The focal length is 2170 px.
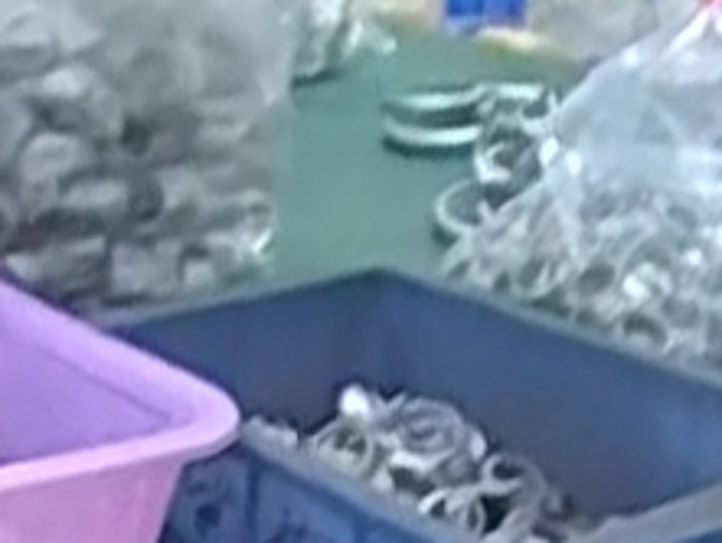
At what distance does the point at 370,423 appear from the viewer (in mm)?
778

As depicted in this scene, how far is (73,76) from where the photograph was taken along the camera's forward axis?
2.726 ft

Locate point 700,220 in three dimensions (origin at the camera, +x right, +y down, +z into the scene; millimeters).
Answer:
(136, -20, 871)

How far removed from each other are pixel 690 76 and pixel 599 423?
163mm

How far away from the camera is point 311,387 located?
2.661ft

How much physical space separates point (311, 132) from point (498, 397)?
1.674ft

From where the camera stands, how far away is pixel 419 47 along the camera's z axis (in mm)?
1532

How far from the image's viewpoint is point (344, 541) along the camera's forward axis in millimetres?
644

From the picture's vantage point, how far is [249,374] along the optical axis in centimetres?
80.2

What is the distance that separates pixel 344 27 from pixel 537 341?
719mm

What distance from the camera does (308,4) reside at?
1442 mm

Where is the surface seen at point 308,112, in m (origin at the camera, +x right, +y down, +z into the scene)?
(-0.031, -0.094, 1.284)

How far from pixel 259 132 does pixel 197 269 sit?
0.072 meters

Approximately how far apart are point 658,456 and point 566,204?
4.95 inches

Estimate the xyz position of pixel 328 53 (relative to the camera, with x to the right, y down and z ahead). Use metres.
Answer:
(-0.022, -0.147, 1.472)

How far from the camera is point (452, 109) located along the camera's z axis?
1.340 m

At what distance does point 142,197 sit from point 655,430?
222 mm

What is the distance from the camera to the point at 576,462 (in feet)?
2.556
